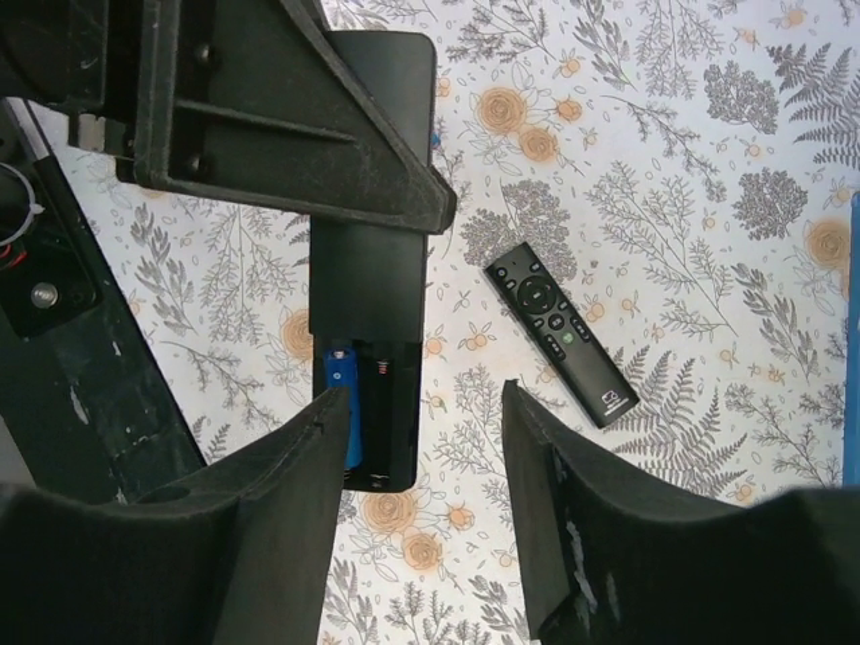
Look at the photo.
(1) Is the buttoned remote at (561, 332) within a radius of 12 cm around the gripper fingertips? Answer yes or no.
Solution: no
